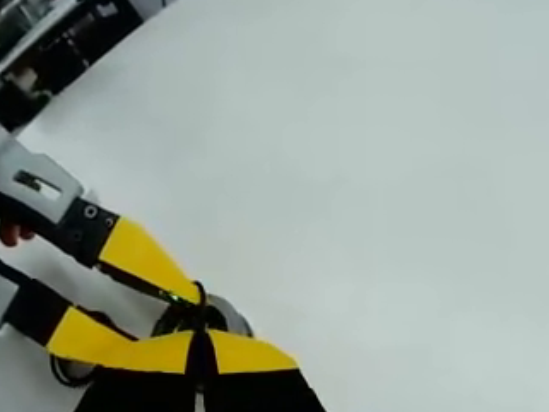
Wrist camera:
- What's the distance to the spot at (382, 294) from the camera position, in centimetres? Roughly is fine.
- 14 centimetres.
- distance the spot at (284, 53) and the spot at (233, 219)
(Unit: centimetres) Roughly is fine.
- 17 centimetres.
- quick check: the spot at (21, 277) or the spot at (233, 219) closer to cam?
- The spot at (21, 277).
- In terms of depth, which comes first from the camera: the spot at (284, 53) or the spot at (448, 170)?
- The spot at (448, 170).
- Looking at this photo, would you say the spot at (55, 219) is nearer to the camera than the spot at (460, 120)?
- Yes.
- Distance, the spot at (448, 170) to the spot at (21, 277), in centimetres? Roughly is fine.
- 20 centimetres.
